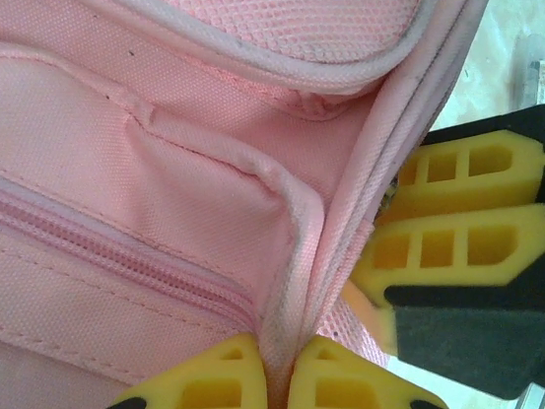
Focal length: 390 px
[request] Based on this photo, what's the distance between the spot at pixel x=520, y=125 and the spot at pixel x=305, y=357? Use mm. Format: JSON
[reply] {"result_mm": 82}
[request] i need the depth for the spot at pixel x=520, y=125
Use mm. Format: JSON
[reply] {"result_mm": 101}
[request] Compare the depth of the spot at pixel x=56, y=400 and the spot at pixel x=163, y=407; which is closer to the camera? Format: JSON
[reply] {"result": "spot at pixel x=163, y=407"}
[request] From the spot at pixel x=56, y=400, how far is the spot at pixel x=163, y=407? Use mm. Format: JSON
[reply] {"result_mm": 71}
